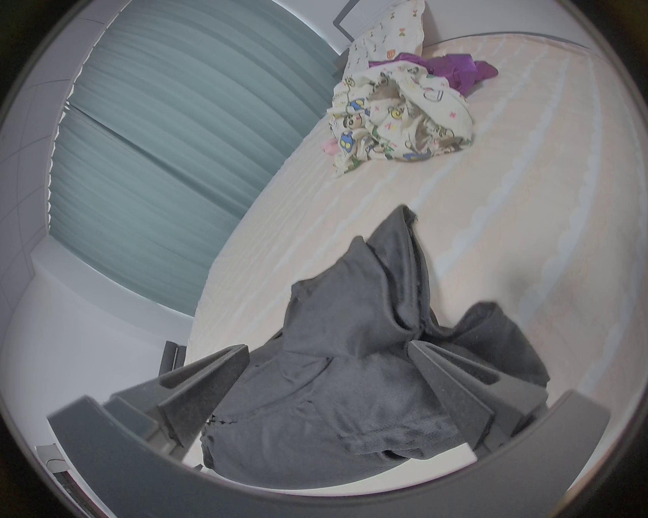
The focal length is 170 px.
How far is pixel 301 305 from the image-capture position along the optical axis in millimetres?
223

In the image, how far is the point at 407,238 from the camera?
15.1cm

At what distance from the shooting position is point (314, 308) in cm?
20.5

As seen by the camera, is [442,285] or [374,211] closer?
[442,285]

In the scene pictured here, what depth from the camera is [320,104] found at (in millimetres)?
1151

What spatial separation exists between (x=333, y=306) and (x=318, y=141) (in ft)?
2.471

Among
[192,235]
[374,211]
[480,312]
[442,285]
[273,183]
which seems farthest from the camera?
[192,235]

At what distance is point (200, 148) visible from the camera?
3.508 feet

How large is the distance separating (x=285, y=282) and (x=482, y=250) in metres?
0.290

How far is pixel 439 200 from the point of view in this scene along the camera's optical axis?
166mm

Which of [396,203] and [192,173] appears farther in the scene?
[192,173]

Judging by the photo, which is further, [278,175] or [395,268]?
[278,175]

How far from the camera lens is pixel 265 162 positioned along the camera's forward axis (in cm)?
130.8

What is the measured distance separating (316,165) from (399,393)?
57.1 cm

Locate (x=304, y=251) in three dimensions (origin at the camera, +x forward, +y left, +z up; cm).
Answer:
(32.0, 3.5, 1.4)

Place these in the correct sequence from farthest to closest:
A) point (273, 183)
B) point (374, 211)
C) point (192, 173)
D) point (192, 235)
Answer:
point (192, 235) → point (192, 173) → point (273, 183) → point (374, 211)

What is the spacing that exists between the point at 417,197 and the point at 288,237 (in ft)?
0.942

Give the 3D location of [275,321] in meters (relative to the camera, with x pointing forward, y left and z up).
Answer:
(0.284, 0.081, -0.107)

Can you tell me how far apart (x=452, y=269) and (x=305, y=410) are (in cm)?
20.6

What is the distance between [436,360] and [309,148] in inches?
35.38

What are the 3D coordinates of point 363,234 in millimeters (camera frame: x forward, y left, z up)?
(229, -53, 33)

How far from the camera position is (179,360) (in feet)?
4.982

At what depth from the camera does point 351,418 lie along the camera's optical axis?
0.369ft
